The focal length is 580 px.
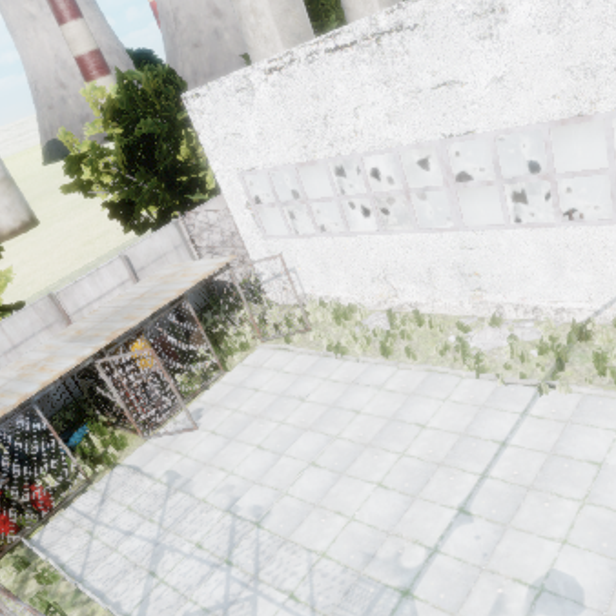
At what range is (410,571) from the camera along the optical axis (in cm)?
1002

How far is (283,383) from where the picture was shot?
17477 millimetres

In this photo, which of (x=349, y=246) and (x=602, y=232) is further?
(x=349, y=246)

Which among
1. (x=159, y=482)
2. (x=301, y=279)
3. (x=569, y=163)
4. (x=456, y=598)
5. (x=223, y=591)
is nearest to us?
(x=456, y=598)

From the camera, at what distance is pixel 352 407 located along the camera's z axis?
1514cm

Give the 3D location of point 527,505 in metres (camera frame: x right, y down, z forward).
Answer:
(4.11, 3.70, 10.38)

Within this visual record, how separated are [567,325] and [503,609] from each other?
27.8ft

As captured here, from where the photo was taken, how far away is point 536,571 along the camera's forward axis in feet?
30.0

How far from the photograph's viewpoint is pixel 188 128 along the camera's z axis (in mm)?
25155

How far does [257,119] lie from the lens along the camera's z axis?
1860 centimetres

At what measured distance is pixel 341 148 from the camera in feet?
56.0

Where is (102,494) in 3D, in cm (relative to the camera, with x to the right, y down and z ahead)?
(-549, 508, 1561)

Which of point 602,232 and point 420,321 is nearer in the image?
point 602,232

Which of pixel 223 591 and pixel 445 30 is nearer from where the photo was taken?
pixel 223 591

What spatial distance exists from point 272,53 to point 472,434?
1838cm

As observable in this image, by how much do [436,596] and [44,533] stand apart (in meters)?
10.6

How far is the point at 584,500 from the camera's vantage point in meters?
10.1

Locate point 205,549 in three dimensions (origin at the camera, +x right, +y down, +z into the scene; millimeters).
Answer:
(-2217, 5280, 12372)

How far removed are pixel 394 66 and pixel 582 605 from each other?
1233 centimetres

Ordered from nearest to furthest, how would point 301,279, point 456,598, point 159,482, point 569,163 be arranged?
point 456,598
point 159,482
point 569,163
point 301,279

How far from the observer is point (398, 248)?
17640 millimetres

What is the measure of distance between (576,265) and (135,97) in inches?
746

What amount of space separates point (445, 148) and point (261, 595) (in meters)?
11.2
